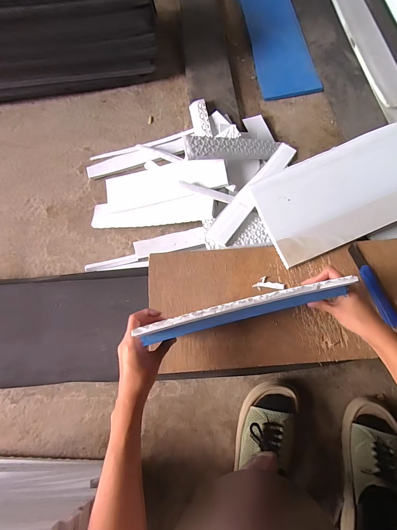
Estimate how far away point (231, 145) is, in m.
0.632
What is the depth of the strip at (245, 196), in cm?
61.5
